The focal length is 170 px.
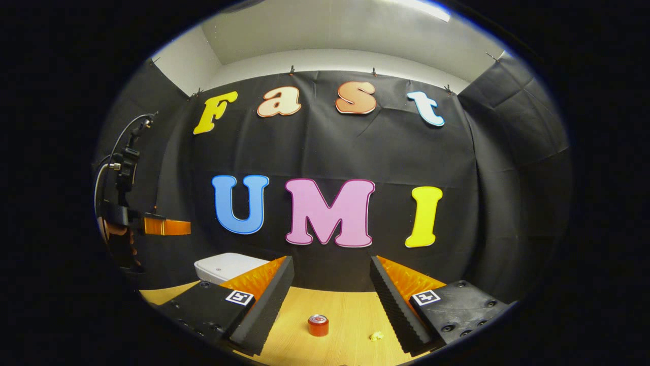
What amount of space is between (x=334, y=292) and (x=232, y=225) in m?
0.599

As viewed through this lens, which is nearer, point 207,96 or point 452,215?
point 452,215

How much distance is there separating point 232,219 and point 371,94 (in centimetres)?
96.7

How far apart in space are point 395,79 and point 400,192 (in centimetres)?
78.0

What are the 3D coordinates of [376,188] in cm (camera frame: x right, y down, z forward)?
(19.5, 0.7, 61.4)

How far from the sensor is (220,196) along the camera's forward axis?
0.615 meters

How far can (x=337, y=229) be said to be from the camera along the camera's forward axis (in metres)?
0.614

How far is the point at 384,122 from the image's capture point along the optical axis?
652 millimetres

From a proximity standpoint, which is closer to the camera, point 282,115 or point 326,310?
point 326,310

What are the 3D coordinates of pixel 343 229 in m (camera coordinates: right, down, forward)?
(0.067, 0.184, 0.609)

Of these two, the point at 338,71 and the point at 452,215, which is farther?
the point at 338,71

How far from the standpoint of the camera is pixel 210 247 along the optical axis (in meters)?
0.626

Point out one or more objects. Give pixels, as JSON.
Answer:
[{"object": "desk", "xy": [350, 310]}]

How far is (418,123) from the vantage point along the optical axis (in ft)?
2.084

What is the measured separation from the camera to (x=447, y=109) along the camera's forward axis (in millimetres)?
648

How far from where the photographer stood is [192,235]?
1.915 ft

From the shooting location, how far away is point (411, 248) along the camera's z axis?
0.588 metres

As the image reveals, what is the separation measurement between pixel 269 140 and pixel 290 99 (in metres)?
0.269
